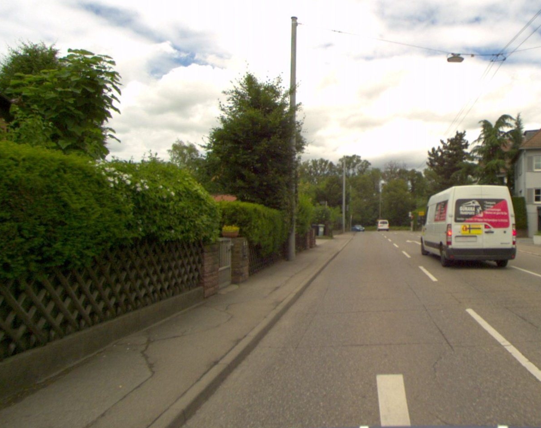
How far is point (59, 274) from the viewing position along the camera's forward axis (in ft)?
13.6

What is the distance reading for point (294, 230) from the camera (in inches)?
563

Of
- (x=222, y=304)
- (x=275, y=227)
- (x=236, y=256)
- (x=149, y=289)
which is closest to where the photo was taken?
(x=149, y=289)

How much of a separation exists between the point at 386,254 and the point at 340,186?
3491 centimetres

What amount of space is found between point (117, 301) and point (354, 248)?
17969 mm

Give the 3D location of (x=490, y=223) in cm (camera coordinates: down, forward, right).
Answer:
(25, 985, 582)

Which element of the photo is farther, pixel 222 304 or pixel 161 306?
pixel 222 304

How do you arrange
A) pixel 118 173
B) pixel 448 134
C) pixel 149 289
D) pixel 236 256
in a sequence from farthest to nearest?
pixel 448 134
pixel 236 256
pixel 149 289
pixel 118 173

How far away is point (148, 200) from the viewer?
5.51 meters

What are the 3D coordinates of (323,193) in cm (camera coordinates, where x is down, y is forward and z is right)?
(-248, 4864, 664)

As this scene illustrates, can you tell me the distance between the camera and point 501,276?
865 centimetres

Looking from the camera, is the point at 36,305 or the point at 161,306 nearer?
the point at 36,305

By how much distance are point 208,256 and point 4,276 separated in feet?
14.0

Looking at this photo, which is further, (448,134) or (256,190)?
(448,134)

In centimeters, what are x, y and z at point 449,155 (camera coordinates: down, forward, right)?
(-738, 4814, 2259)

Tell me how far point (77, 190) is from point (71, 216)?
0.91 ft

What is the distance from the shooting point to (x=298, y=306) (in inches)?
314

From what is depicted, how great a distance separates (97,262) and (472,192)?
8921 millimetres

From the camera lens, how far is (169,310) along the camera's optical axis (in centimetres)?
647

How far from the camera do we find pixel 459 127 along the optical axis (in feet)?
162

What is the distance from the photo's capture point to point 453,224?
33.9ft

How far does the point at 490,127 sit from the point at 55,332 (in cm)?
4338

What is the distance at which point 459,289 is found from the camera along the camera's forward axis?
754cm
